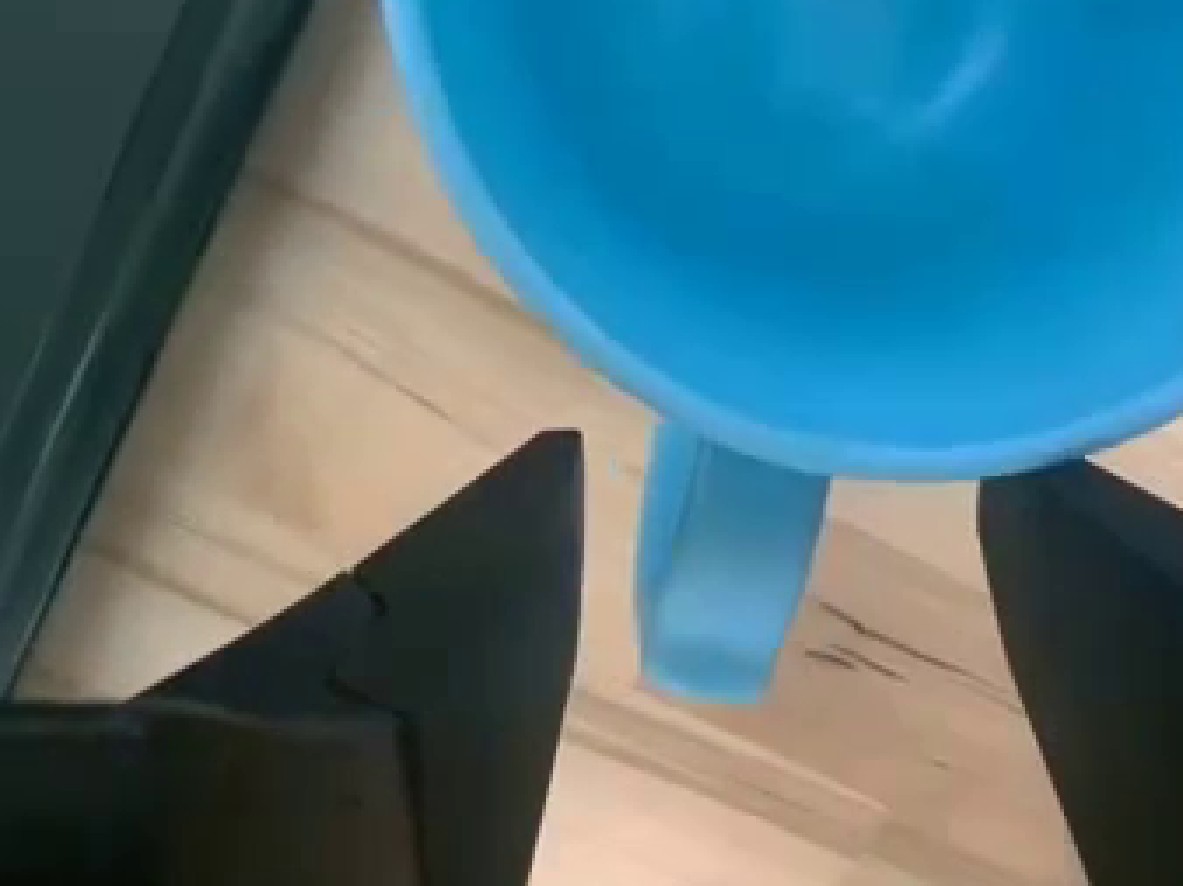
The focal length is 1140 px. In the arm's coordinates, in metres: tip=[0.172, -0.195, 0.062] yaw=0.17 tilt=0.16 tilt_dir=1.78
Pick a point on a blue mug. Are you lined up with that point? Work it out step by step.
Blue mug: at (953, 29)
Spot straight below the gripper: (787, 471)
Error right in the picture ≈ 0.024 m
Error up in the picture ≈ 0.041 m
Picture right, in the arm's axes = (cos(yaw), sin(yaw)) = (cos(0.17), sin(0.17)) = (0.986, 0.169)
Picture up, in the arm's axes = (-sin(yaw), cos(yaw)) = (-0.169, 0.986)
Move = error right × picture right + error up × picture up = 0.024 × (0.986, 0.169) + 0.041 × (-0.169, 0.986) = (0.017, 0.044) m
New position = tip + move = (0.172, -0.195) + (0.017, 0.044) = (0.189, -0.151) m
Distance to move = √(0.017² + 0.044²) = 0.047 m
Lined up (within 0.02 m)? 0.047 ≥ 0.02, so no
